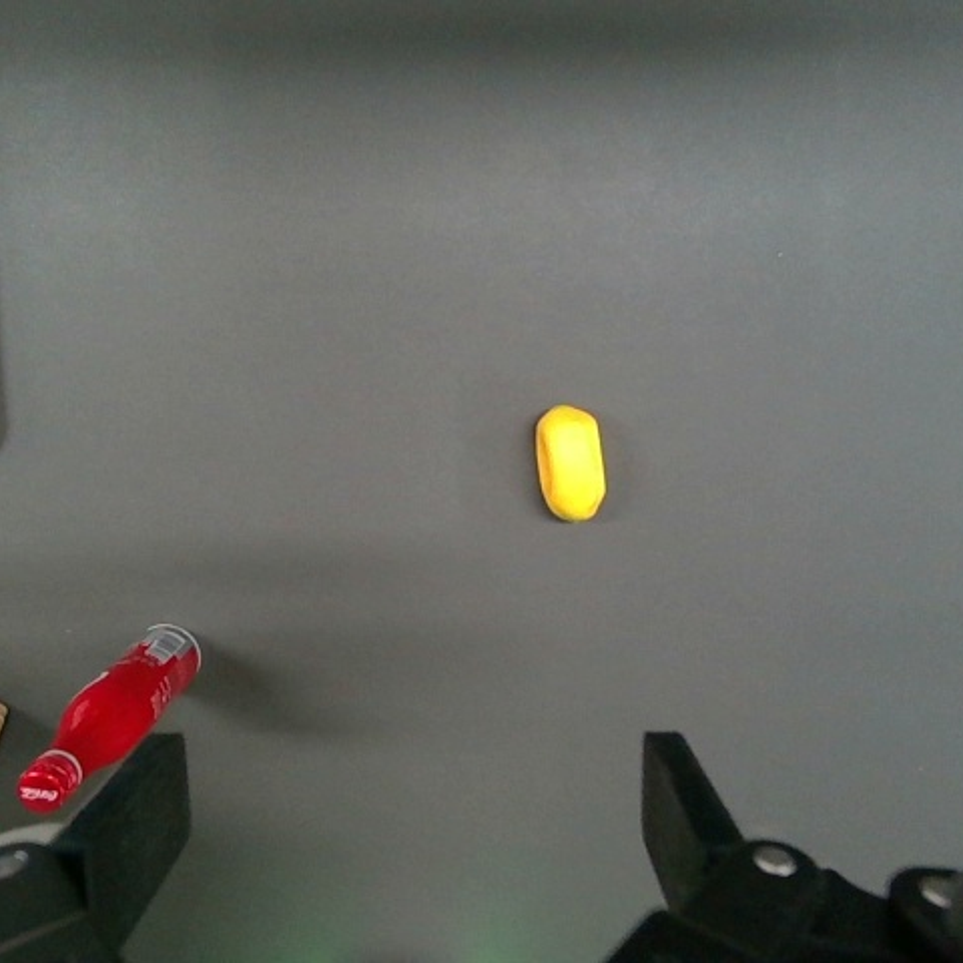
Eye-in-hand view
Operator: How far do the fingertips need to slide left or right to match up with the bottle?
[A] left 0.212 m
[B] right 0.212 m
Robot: A
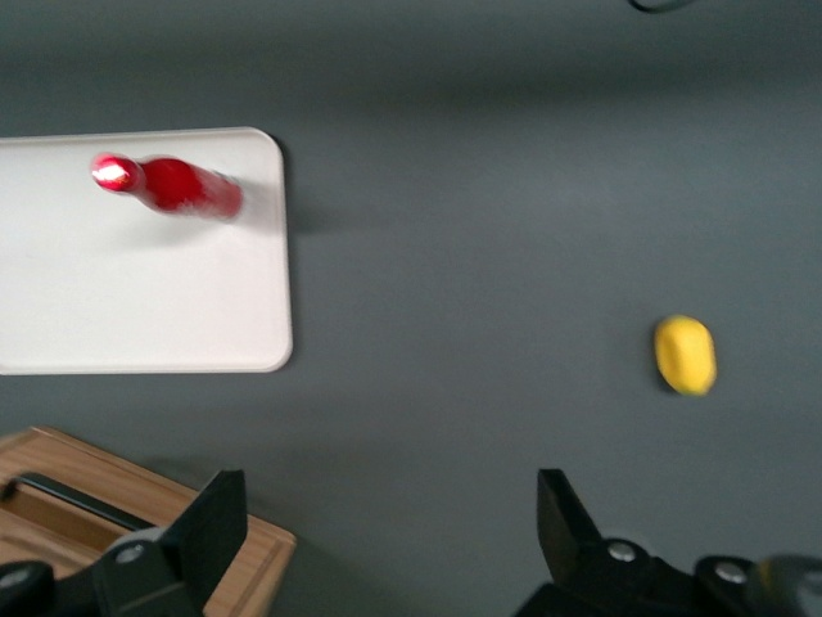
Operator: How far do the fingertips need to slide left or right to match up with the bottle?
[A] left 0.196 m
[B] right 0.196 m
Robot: A
